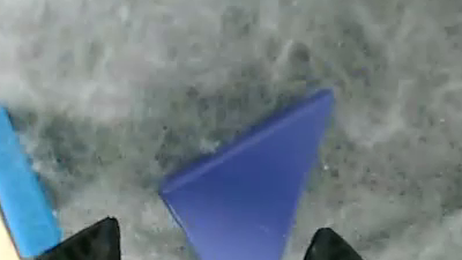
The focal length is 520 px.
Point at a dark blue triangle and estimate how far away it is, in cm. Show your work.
Position in the image: (235, 199)
Edges: (175, 174), (295, 214)
Size in the image = sqrt((295 - 175)**2 + (214 - 174)**2) = 126 px
Real size ~ 3.2 cm
Depth = focal length * real size / size in the image = 520 * 3.2 / 126 = 13.2 cm
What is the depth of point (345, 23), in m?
0.124
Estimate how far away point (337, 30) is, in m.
0.125
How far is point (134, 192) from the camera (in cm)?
13.8
